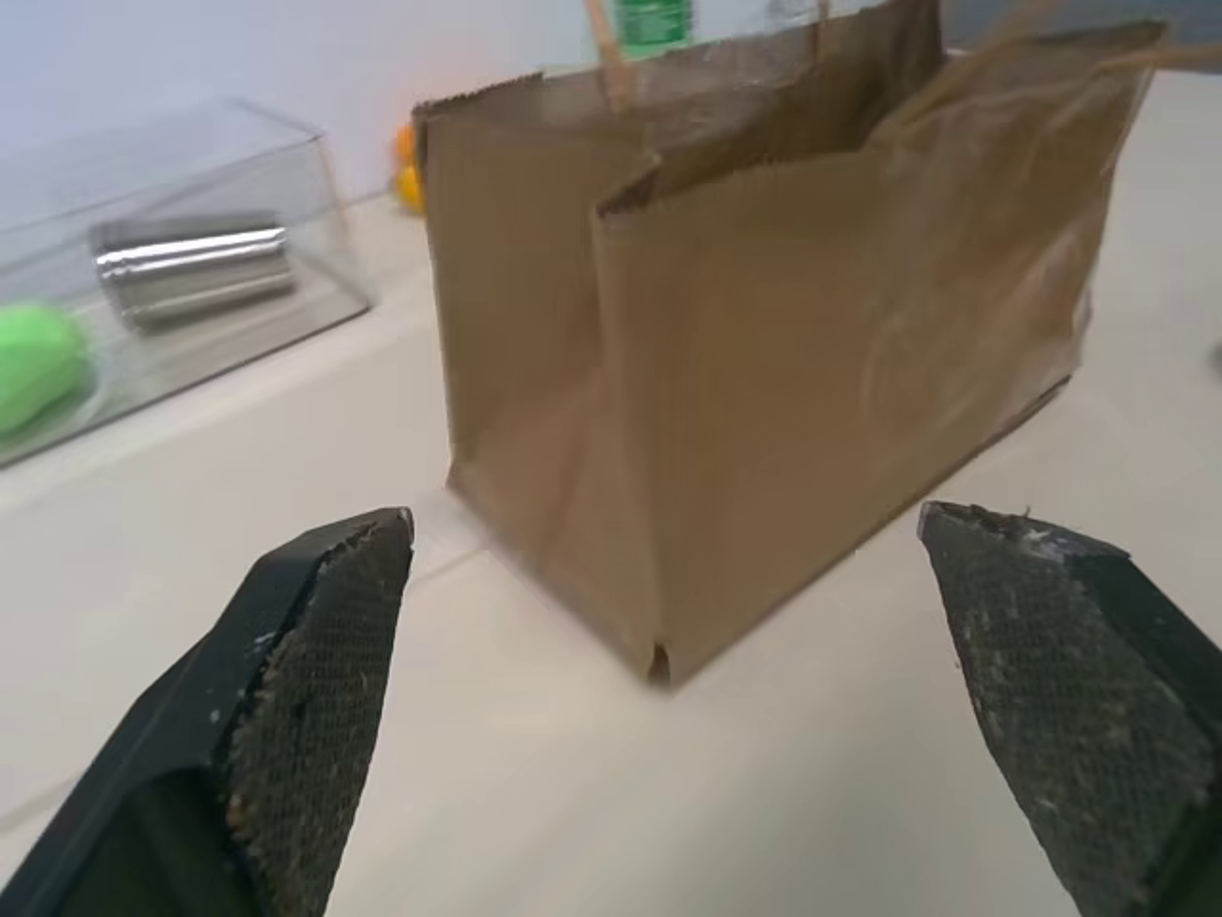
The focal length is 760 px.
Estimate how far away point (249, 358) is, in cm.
39.8
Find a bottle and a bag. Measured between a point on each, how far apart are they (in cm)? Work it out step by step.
Bottle: pixel (655, 27), depth ~ 57.4 cm
Bag: pixel (745, 304), depth ~ 16.6 cm
Offset in the image plane ~ 30.0 cm
Depth offset = 57.4 - 16.6 = 40.8 cm
Distance = sqrt(offset in the image plane**2 + depth offset**2) = sqrt(30.0**2 + 40.8**2) = 50.6 cm
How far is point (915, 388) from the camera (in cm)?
22.5
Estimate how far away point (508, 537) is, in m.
0.26
